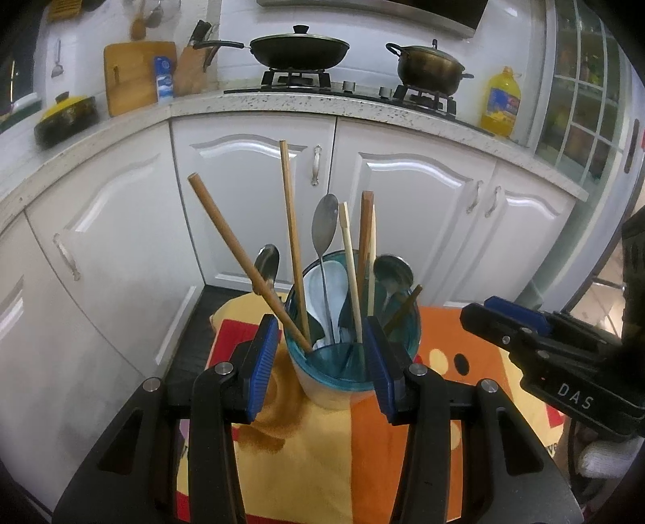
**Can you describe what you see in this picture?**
A container full of spoons and wooden-handled utensils stands on a colourful surface between two dark gripper jaws, with white kitchen cabinets and a stove behind it.

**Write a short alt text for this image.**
Robot gripper reaching around a utensil holder in a white kitchen.

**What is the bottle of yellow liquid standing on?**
The kitchen countertop, to the right of the stove.

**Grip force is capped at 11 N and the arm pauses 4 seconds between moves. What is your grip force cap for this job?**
11 N

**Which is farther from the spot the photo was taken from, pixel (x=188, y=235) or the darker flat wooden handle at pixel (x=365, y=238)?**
pixel (x=188, y=235)

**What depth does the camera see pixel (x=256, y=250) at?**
~793mm

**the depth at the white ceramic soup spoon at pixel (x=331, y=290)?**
~234mm

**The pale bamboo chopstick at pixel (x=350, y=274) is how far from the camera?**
~218mm

